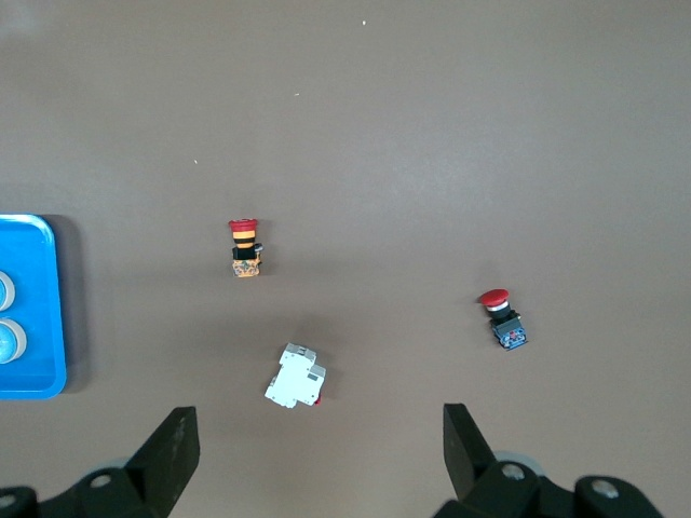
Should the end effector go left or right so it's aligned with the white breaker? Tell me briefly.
Left for the white breaker.
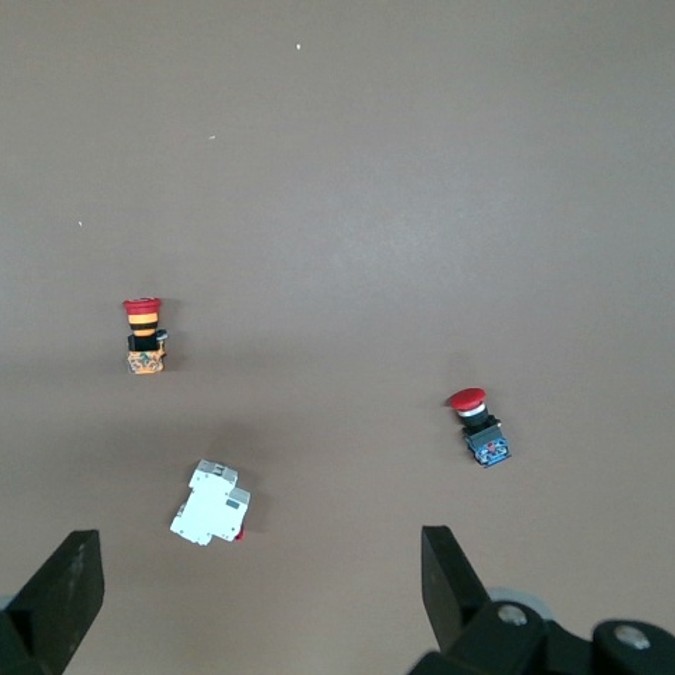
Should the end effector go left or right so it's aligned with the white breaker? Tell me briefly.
Left for the white breaker.
